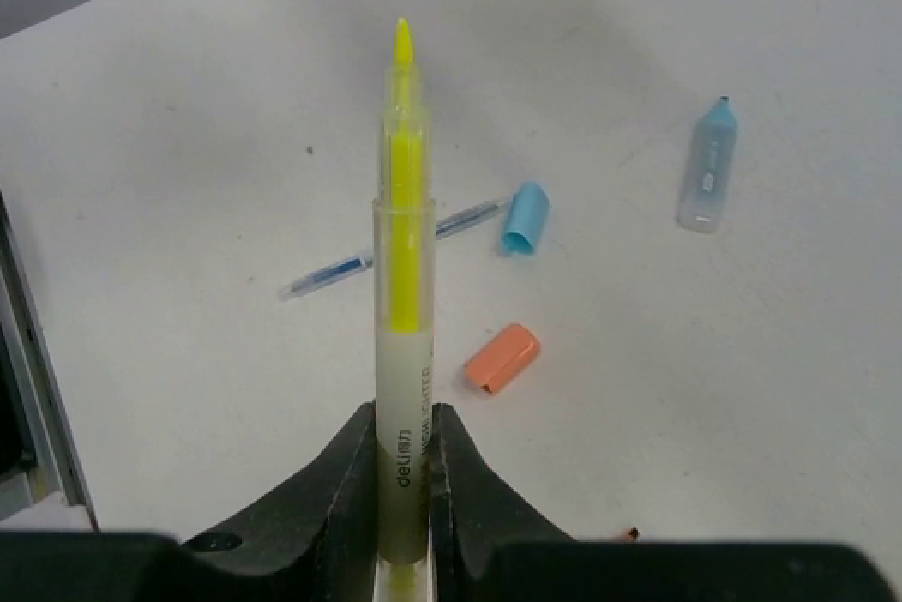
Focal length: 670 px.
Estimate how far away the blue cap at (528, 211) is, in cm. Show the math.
Real size ≈ 4.4 cm
Edge pixels: (515, 253), (537, 185)
Size in the image = sqrt((537 - 515)^2 + (253 - 185)^2) = 71 px
Depth = focal length * real size / size in the image = 670 * 4.4 / 71 = 41.5 cm
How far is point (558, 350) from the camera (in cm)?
38.5
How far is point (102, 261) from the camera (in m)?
0.444
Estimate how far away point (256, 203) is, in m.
0.450
